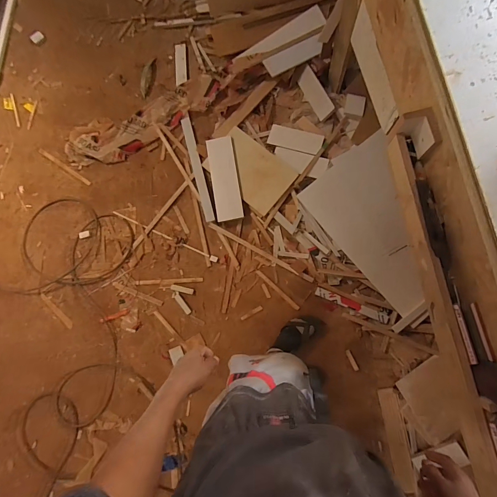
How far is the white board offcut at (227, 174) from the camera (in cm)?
131.6
